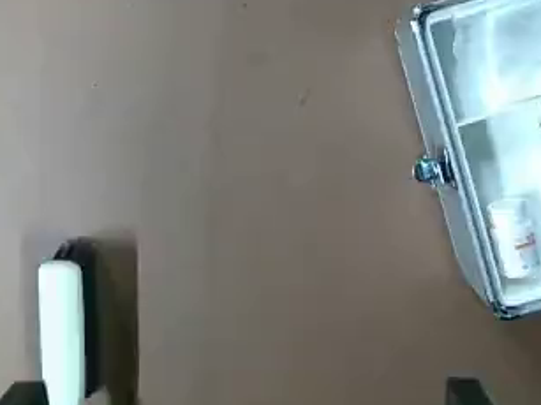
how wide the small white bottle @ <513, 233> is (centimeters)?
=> Around 3.3 cm across.
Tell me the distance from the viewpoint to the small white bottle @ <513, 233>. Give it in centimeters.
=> About 52.0 cm from the camera.
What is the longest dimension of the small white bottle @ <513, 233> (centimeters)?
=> Somewhere around 6.2 cm.
